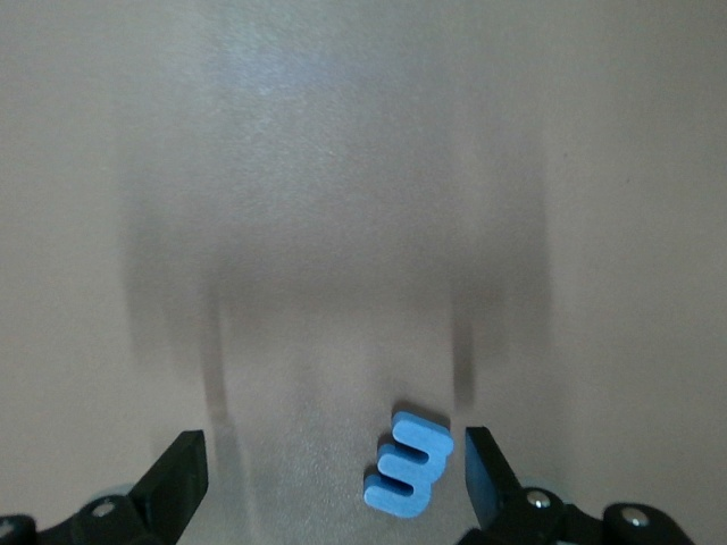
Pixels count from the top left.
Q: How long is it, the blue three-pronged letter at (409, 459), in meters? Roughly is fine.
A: 0.04
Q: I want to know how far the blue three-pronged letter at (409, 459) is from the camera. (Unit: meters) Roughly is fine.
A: 0.16
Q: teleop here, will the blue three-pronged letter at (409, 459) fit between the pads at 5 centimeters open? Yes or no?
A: yes
